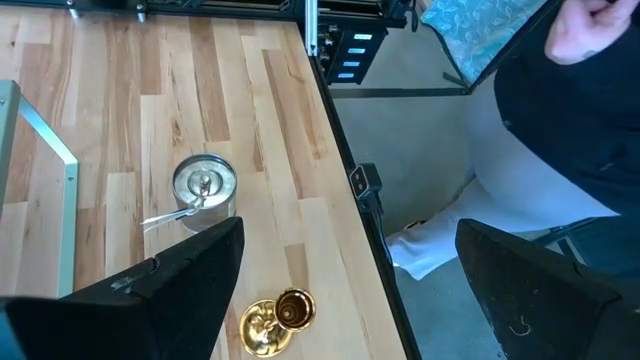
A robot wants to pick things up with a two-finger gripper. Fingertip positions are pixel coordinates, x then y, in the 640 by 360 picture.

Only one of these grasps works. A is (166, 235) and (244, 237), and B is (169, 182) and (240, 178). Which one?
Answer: B

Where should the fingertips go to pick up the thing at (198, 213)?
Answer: [[168, 197], [241, 199]]

